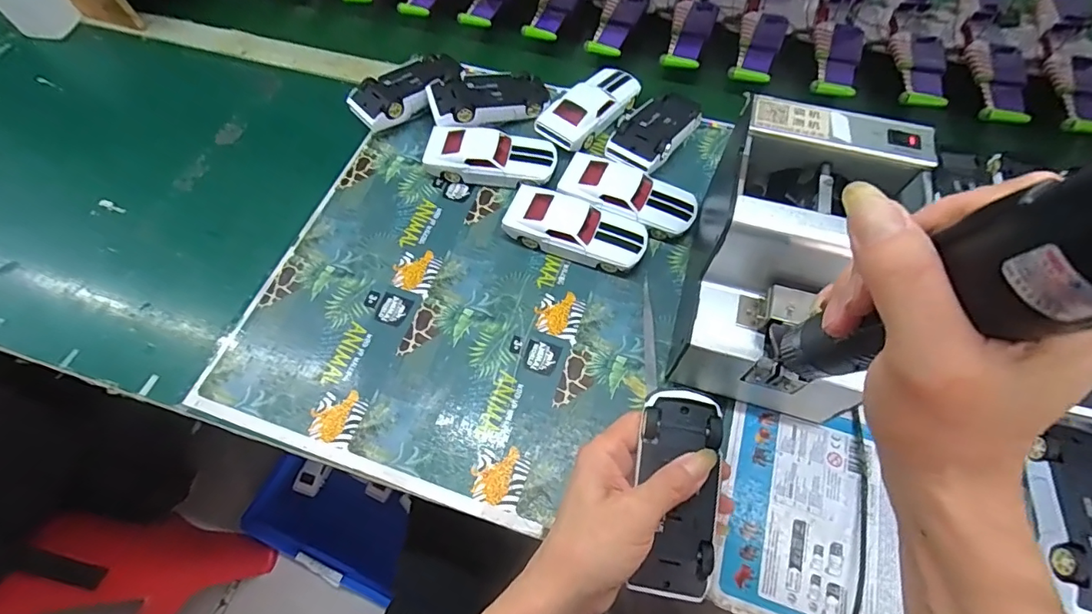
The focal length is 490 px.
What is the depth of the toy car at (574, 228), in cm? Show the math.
Edge pixels: (506, 209), (645, 251)
Actual span ~ 13.4 cm
Span in pixels = sqrt((645 - 506)**2 + (251 - 209)**2) = 145 px
Depth = focal length * actual span / span in pixels = 490 * 13.4 / 145 = 45.3 cm
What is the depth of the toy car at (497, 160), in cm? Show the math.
Edge pixels: (424, 149), (556, 165)
Actual span ~ 13.4 cm
Span in pixels = sqrt((556 - 424)**2 + (165 - 149)**2) = 133 px
Depth = focal length * actual span / span in pixels = 490 * 13.4 / 133 = 49.4 cm
